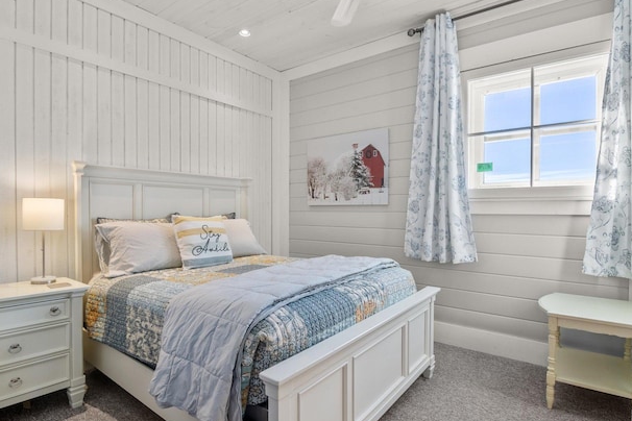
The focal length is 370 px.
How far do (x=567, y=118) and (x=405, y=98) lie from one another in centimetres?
124

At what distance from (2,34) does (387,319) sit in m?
2.82

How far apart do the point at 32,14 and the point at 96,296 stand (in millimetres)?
1864

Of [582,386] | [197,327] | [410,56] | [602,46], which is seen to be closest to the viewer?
[197,327]

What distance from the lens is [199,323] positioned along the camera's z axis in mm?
1476

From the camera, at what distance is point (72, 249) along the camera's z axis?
2.54 m

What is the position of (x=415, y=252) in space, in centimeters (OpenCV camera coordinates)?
(83, 35, 304)

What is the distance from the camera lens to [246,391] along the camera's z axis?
132 centimetres

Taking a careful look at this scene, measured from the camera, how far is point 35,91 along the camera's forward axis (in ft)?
7.83

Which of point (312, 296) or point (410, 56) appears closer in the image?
point (312, 296)

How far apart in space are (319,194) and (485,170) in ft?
5.28

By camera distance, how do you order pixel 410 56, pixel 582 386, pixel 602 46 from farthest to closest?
1. pixel 410 56
2. pixel 602 46
3. pixel 582 386

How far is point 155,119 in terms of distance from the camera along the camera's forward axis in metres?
3.04

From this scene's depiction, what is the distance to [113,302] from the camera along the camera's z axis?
2052 mm

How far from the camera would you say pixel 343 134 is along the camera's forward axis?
3642 mm

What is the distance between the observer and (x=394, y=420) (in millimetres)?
1948

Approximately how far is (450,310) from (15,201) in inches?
126

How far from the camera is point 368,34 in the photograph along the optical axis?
332cm

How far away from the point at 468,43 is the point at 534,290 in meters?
1.98

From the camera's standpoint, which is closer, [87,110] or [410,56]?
[87,110]

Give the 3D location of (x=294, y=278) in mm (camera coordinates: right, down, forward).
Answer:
(-106, 340, 1831)

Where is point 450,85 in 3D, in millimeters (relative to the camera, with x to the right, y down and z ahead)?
(1045, -972, 2847)

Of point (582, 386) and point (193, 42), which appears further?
point (193, 42)
